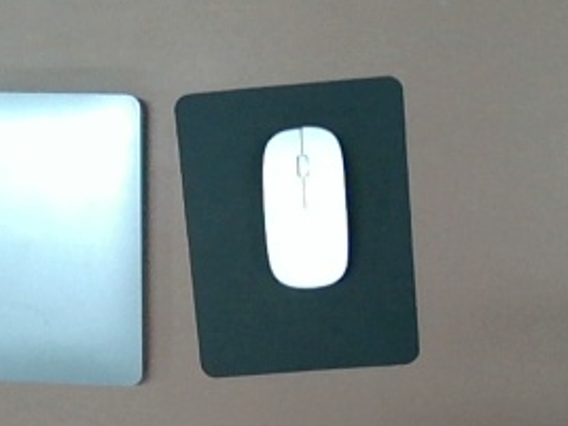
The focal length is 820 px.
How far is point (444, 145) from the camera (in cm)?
59.0
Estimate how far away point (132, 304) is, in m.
0.606
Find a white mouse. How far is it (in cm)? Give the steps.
Position in the image: (302, 157)
Endpoints: (300, 127), (309, 286)
Size in pixels = sqrt((309 - 300)**2 + (286 - 127)**2) = 159 px
Real size ~ 11.3 cm
Distance from the camera = focal length * real size / size in pixels = 820 * 11.3 / 159 = 58.3 cm
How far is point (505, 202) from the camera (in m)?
0.595
